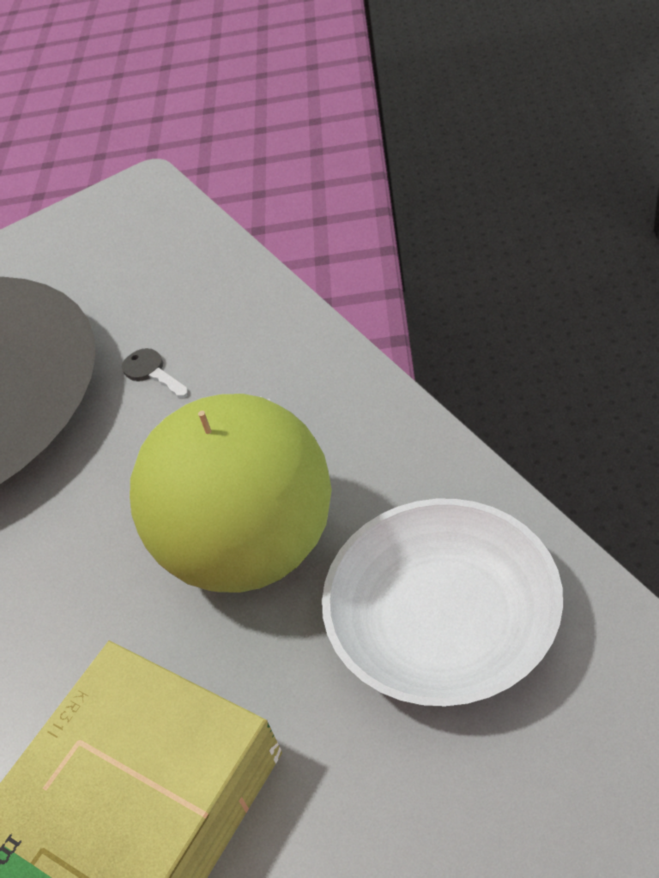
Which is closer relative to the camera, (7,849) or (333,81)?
(7,849)

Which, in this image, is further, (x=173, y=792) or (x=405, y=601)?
(x=405, y=601)

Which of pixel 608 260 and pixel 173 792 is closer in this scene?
pixel 173 792

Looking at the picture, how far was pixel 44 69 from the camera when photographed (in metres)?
0.743

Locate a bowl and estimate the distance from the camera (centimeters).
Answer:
(442,602), 37.3 centimeters

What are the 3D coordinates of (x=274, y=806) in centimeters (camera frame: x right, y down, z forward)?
(-1.9, 12.9, 33.4)

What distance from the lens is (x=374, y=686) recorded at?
1.112ft

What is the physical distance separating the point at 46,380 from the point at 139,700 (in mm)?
211

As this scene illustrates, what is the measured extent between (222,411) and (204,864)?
15.9 centimetres

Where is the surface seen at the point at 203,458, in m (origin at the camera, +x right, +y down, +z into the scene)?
(-0.046, 0.007, 0.349)

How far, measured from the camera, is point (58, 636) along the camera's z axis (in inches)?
15.56

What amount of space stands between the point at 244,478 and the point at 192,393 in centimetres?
14.2

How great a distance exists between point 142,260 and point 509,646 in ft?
1.066

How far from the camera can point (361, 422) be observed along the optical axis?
0.447 metres

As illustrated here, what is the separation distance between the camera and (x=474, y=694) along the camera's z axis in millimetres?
331

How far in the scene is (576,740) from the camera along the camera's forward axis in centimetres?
33.3

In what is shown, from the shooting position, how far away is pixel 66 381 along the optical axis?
47.7 cm

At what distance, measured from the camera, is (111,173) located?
0.627 meters
